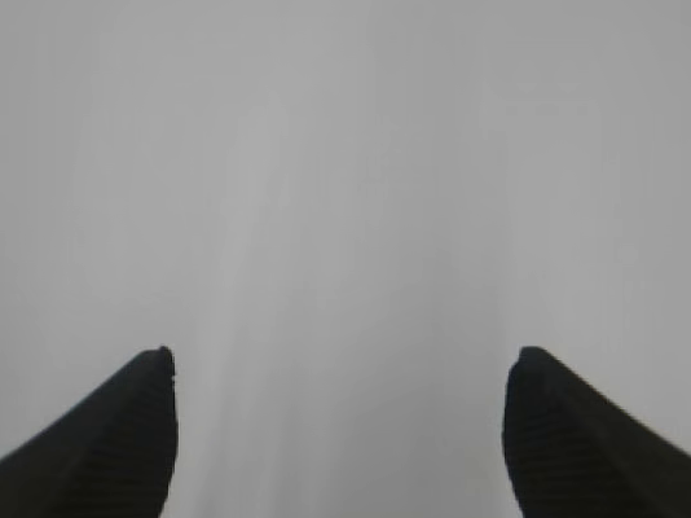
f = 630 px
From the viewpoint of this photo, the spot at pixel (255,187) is 34.2 centimeters away.
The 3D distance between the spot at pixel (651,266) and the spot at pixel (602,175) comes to 5.4 centimeters.
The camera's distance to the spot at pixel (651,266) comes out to 32.6 centimeters.
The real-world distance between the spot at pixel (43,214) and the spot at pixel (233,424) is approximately 15.2 centimeters.
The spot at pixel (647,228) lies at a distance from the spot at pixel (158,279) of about 25.4 centimeters.
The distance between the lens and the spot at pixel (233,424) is 30.0 centimeters.
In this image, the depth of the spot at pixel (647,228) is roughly 33.2 centimeters.
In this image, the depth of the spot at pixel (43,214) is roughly 33.8 centimeters.
